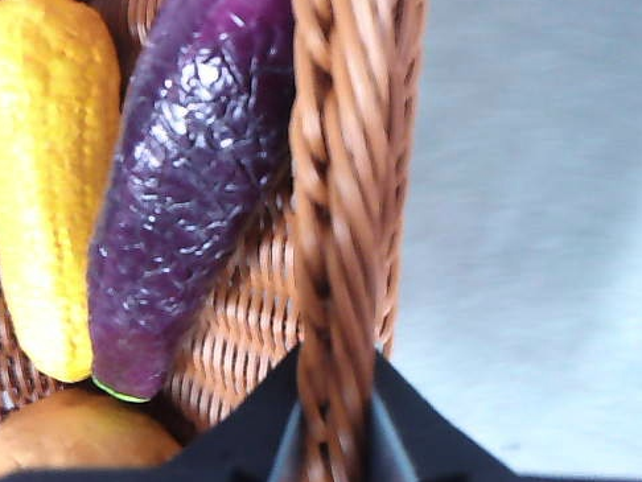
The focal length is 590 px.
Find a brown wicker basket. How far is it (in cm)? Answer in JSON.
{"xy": [311, 277], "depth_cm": 10.1}
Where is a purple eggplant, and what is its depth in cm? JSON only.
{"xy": [202, 148], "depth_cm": 13.9}
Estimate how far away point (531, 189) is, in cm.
29.8
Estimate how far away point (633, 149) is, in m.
0.29
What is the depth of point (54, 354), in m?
0.20
